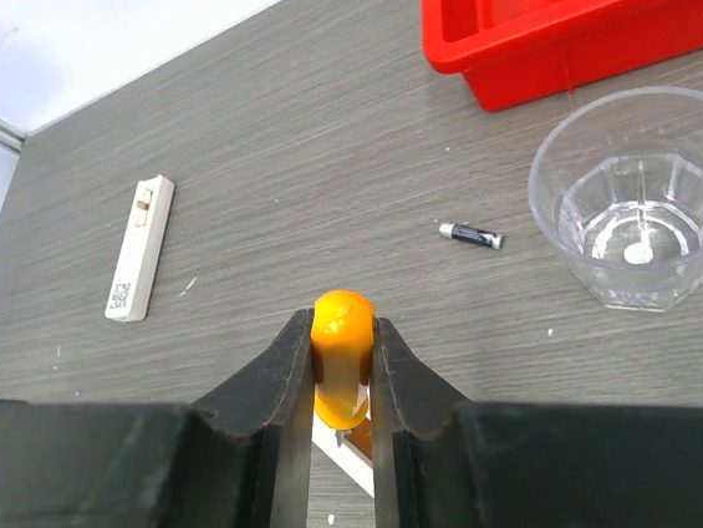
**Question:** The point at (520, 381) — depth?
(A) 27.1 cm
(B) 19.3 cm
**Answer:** A

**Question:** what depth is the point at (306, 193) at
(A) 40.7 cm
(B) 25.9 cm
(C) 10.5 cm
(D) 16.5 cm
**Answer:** A

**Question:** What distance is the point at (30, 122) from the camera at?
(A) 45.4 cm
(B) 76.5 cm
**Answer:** B

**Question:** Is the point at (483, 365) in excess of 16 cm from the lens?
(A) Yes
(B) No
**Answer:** A

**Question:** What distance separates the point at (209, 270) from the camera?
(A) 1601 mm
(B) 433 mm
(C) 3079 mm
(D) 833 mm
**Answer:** B

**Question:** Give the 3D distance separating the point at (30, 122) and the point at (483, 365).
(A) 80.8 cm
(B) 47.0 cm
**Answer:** A

